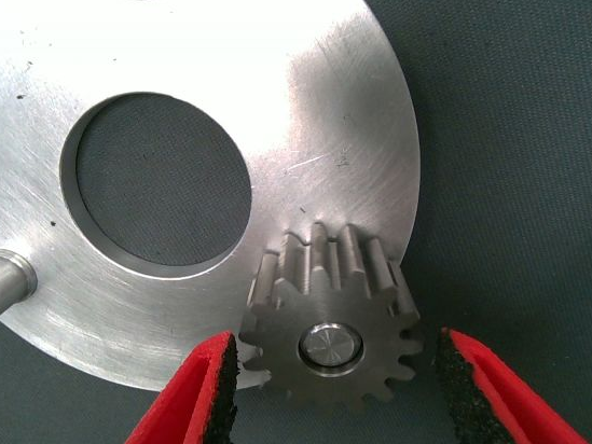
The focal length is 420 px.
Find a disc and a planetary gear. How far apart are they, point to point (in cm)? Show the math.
Disc: pixel (308, 108), depth ≈ 9.8 cm
Planetary gear: pixel (331, 318), depth ≈ 8.9 cm
Difference across the image ≈ 4.8 cm
Depth difference = 9.8 - 8.9 = 0.9 cm
Straight-line distance = √(difference across the image² + depth difference²) = √(4.8² + 0.9²) = 4.9 cm
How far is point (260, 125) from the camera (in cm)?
10.0
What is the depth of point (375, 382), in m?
0.095
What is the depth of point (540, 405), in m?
0.069
